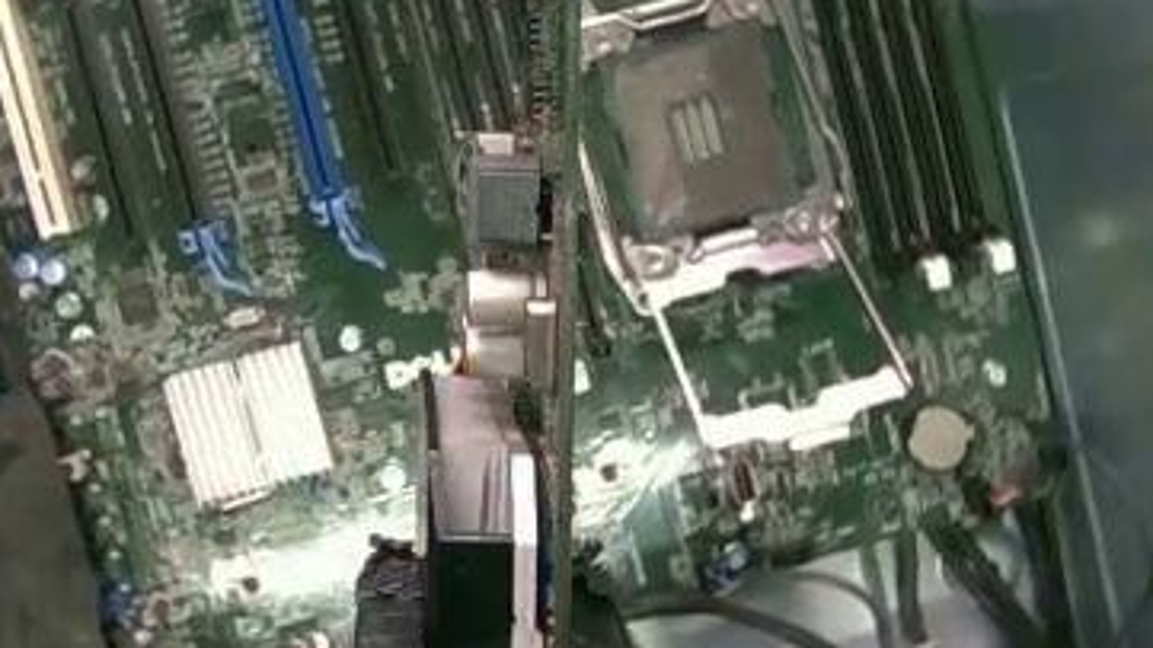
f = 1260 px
If someone slid the CPU socket over to the small silver heatsink, would it travel up or down in the frame? down
Which way must the CPU socket move to reach the small silver heatsink, left or right? left
In comparison with the gpu, is the CPU socket positioned left or right in the photo? right
When the gpu is moved to the motherboard at column 273, row 135, does it go right or left in the photo? left
Which is it for the gpu to reach the motherboard at column 273, row 135: farther from the camera, or closer to it? farther
From this view, does the small silver heatsink appear wider than 3 cm? yes
Going by the picture alone, is the motherboard at column 273, row 135 up or down from the small silver heatsink? One word. up
